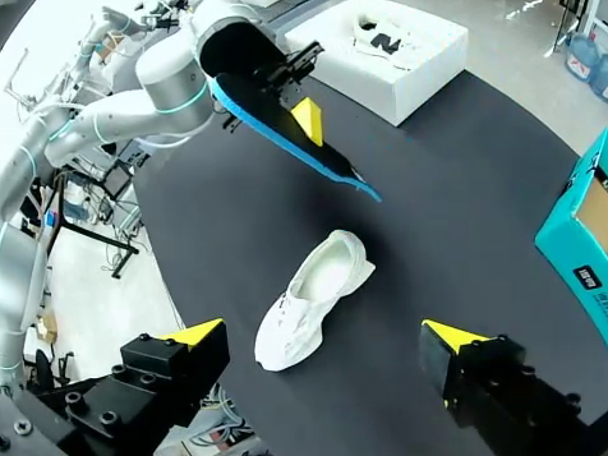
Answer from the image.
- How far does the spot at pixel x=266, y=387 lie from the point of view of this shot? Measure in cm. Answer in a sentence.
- Relative to the camera, the spot at pixel x=266, y=387 sits at a depth of 47.2 centimeters.
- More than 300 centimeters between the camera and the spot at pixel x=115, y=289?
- no
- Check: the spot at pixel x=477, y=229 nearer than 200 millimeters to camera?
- no
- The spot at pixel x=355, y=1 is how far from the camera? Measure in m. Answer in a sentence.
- The spot at pixel x=355, y=1 has a depth from the camera of 0.585 meters.
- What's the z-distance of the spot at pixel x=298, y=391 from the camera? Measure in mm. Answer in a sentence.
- The estimated depth of the spot at pixel x=298, y=391 from the camera is 451 millimeters.
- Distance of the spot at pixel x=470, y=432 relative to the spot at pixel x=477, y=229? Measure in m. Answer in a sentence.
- The segment joining the spot at pixel x=477, y=229 and the spot at pixel x=470, y=432 has a length of 0.398 meters.
